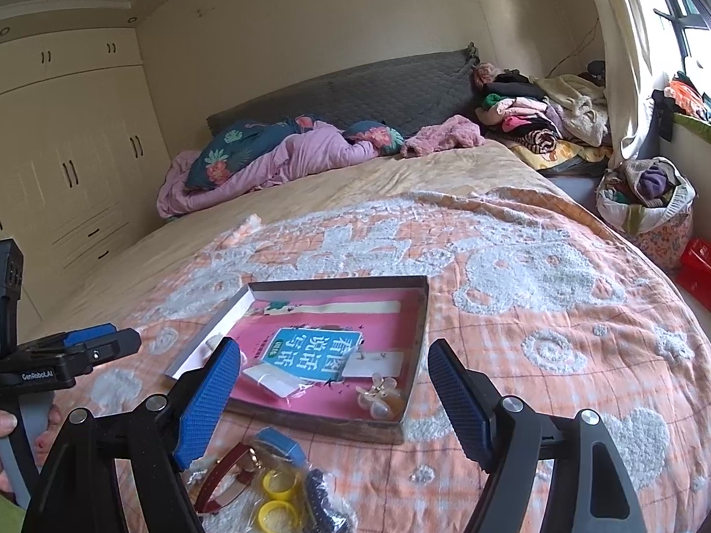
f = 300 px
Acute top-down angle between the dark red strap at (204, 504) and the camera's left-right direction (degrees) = 61°
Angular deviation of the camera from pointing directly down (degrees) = 62°
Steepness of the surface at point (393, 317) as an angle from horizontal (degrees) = 2°
